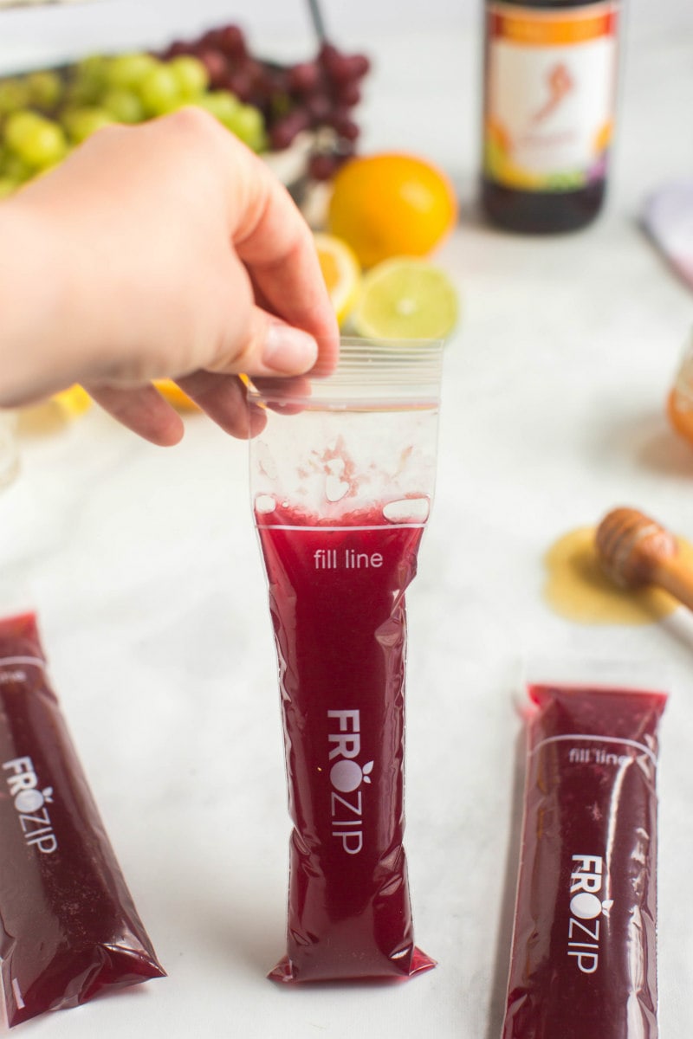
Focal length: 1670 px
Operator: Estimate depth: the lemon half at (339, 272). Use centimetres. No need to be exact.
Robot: 85 centimetres.
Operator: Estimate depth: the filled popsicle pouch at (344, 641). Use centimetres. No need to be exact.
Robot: 57 centimetres.
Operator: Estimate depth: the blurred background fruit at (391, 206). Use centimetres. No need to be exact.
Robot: 89 centimetres.
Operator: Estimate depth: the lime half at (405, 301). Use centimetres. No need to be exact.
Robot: 86 centimetres.
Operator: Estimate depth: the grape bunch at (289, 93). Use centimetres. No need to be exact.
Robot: 92 centimetres.
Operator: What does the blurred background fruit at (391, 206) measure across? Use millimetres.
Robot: 69 millimetres.
